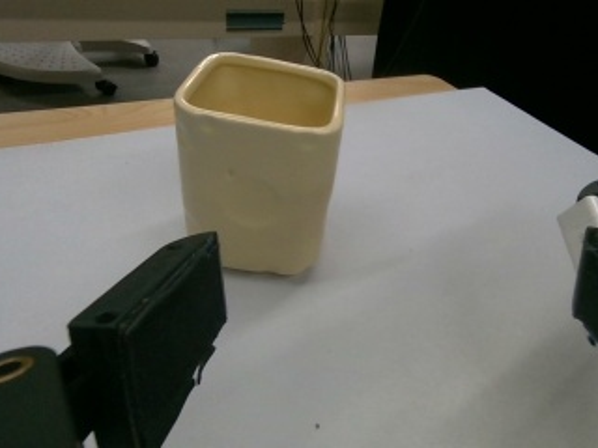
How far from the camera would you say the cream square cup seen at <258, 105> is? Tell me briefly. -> Roughly 25.8 cm.
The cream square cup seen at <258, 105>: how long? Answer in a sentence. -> It measures roughly 12.8 cm.
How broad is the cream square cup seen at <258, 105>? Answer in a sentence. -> I'd estimate 7.9 cm.
